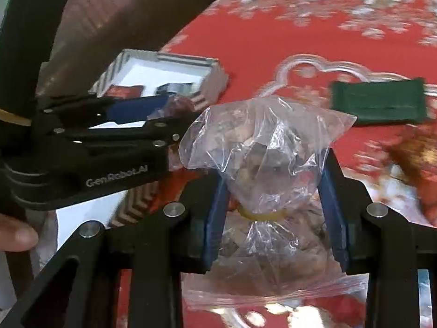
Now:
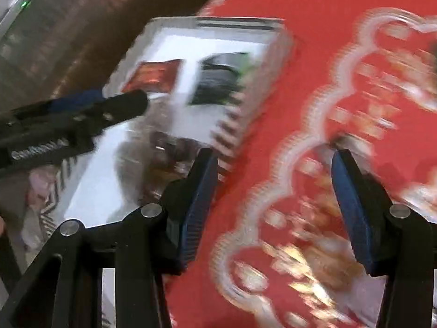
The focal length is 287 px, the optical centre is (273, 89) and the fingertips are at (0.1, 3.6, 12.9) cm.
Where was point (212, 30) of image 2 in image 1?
[168, 64]
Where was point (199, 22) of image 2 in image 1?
[159, 57]
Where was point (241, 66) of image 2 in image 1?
[186, 94]
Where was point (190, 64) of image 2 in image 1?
[148, 89]
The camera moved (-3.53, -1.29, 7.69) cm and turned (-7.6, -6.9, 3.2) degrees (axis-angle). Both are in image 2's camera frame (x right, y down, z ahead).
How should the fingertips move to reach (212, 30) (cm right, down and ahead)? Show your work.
In image 1: (168, 64)
Lens distortion: too large to triangulate
Depth ≈ 31.9 cm
Right of the camera ≈ -7.0 cm
Down from the camera ≈ -6.7 cm
From the fingertips = (right, down, depth) - fingertips = (-7.0, -6.7, 31.9) - (0.1, 3.6, 12.9) = (-7.1, -10.3, 19.0) cm
Between the fingers? no
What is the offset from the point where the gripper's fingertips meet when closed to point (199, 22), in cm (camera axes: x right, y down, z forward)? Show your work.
In image 1: (159, 57)
Lens distortion: small
Corrected for the turn = (159, 57) rotated by (7.6, 6.9, -3.2) degrees = (193, 25)
Shift in x = 193 - 199 = -6 px, too small to triangulate
Depth ≈ 32.1 cm
Right of the camera ≈ -8.7 cm
Down from the camera ≈ -7.8 cm
From the fingertips = (right, down, depth) - fingertips = (-8.7, -7.8, 32.1) - (0.1, 3.6, 12.9) = (-8.8, -11.4, 19.2) cm
Between the fingers? no
